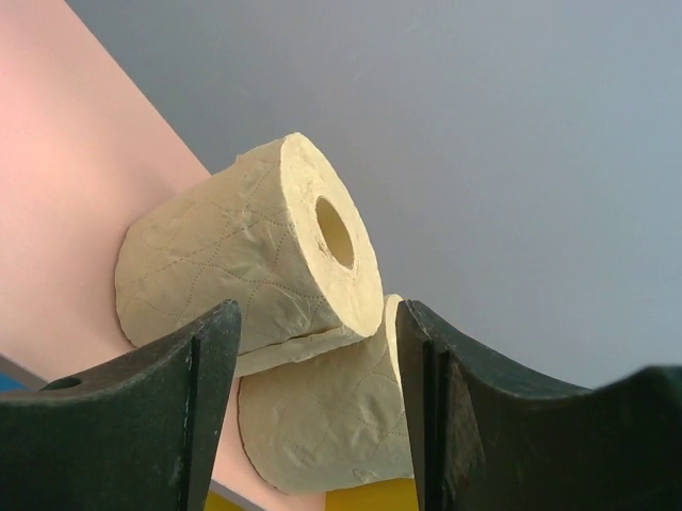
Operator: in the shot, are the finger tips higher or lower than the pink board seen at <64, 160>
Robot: lower
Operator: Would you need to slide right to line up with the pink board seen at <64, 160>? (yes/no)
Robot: no
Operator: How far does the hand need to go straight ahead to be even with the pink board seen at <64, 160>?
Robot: 99 mm
